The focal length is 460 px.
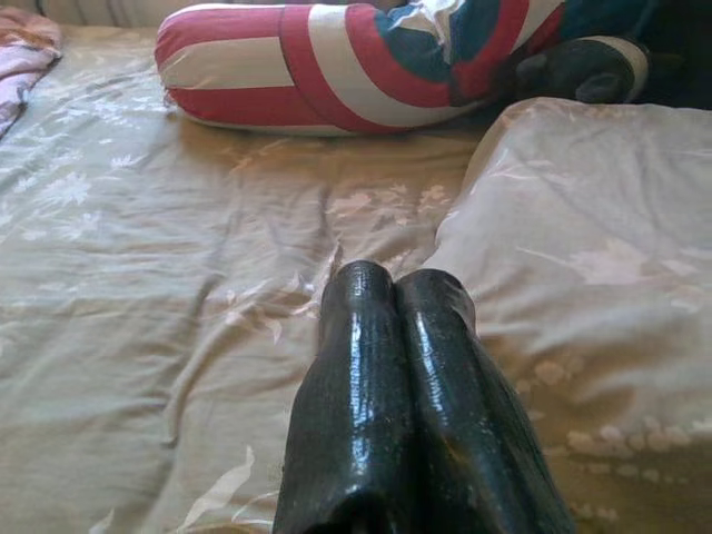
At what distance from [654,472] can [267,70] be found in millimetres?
678

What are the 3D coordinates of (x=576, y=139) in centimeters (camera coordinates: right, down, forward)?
(28.2, -16.3, 57.2)

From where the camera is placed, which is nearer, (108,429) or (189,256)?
(108,429)

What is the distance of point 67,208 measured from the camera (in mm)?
607

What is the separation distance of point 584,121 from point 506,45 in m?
0.190

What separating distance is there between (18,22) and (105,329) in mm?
1096

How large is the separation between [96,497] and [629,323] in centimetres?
40.5

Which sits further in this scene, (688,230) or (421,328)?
(688,230)

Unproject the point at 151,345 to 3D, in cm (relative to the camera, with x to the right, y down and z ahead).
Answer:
(-20.0, 7.7, 43.1)

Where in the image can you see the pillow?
(580, 255)

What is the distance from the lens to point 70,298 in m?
0.475

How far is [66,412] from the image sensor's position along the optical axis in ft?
1.228

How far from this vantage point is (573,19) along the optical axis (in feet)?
2.279

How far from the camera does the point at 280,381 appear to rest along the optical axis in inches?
15.92

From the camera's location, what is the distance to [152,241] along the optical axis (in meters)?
0.556

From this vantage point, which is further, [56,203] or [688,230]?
[56,203]

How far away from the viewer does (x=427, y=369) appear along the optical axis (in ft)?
0.208

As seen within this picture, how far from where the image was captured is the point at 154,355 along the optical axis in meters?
0.422
